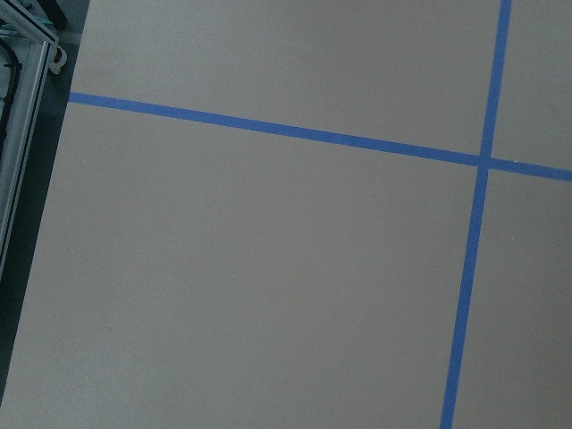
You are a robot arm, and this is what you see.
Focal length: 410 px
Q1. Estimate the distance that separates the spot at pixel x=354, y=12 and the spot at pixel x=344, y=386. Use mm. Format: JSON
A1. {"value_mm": 351}

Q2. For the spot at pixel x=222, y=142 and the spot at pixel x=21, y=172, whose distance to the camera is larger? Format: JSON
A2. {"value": "spot at pixel x=21, y=172"}

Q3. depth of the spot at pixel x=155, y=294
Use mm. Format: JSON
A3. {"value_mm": 390}

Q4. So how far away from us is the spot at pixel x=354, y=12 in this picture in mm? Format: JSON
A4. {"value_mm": 401}

